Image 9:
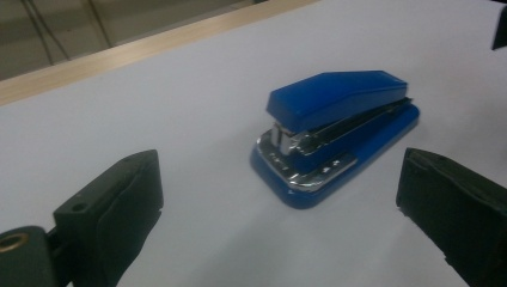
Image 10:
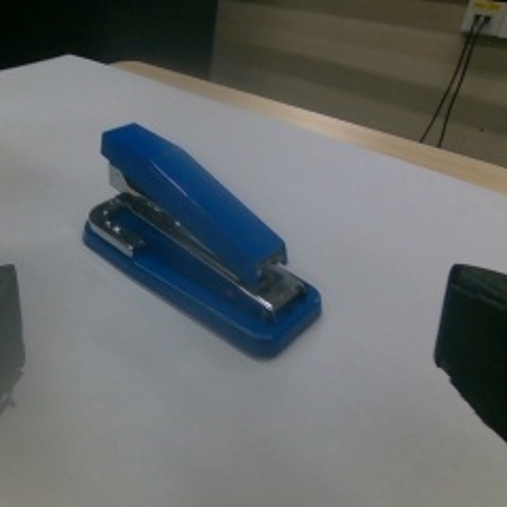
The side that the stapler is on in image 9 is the right.
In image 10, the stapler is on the left.
